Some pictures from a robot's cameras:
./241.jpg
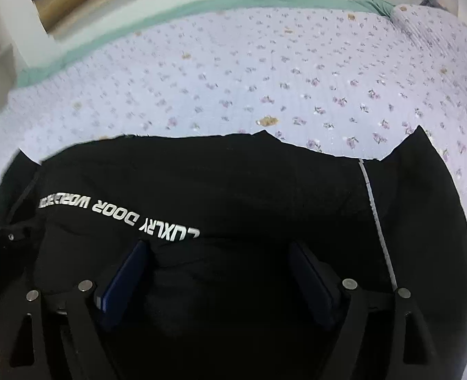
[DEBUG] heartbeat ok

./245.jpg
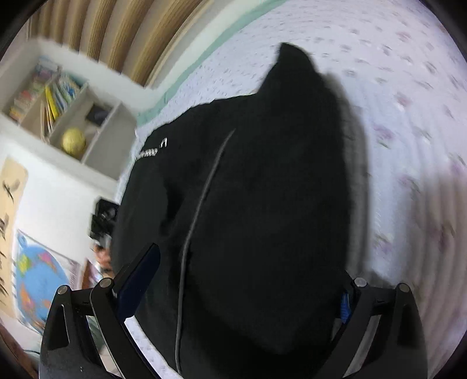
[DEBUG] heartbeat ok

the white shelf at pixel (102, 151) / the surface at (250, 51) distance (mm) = 1190
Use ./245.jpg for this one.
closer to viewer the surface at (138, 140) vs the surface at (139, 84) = surface at (139, 84)
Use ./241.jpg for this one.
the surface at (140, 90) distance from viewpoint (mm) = 255
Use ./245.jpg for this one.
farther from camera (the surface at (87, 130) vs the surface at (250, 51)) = surface at (87, 130)
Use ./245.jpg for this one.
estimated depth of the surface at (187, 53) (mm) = 630
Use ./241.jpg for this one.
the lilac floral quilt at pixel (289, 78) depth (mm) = 206
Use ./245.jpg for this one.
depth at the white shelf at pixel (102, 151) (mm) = 984
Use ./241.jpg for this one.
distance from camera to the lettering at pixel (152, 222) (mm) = 137
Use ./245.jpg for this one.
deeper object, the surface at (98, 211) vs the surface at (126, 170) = surface at (126, 170)
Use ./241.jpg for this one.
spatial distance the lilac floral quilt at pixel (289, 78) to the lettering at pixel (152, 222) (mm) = 202
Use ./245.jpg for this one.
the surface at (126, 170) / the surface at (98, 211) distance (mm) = 780
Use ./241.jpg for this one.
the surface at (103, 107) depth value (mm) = 259
